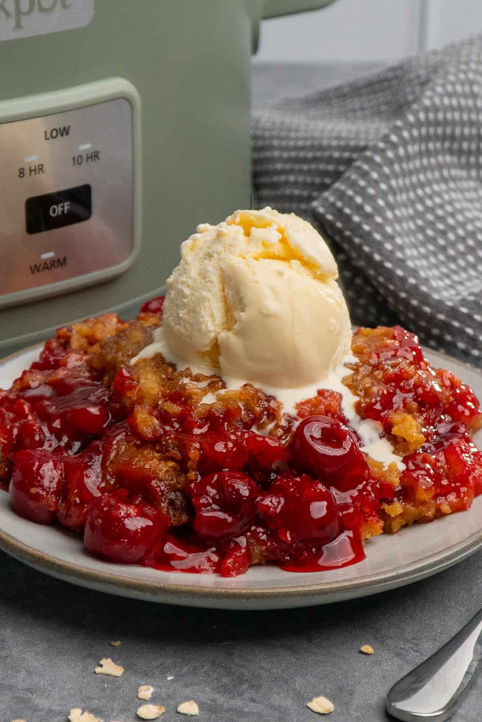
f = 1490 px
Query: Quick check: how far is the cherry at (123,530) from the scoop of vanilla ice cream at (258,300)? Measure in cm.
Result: 8.2 cm
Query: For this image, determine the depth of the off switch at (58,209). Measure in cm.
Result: That's 48.6 cm.
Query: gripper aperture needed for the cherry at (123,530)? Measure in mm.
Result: 21 mm, roughly.
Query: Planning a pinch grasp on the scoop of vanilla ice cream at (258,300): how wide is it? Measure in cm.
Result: roughly 5.2 cm
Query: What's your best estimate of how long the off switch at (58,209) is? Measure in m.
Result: close to 0.023 m
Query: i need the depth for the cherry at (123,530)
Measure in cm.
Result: Close to 39.1 cm.
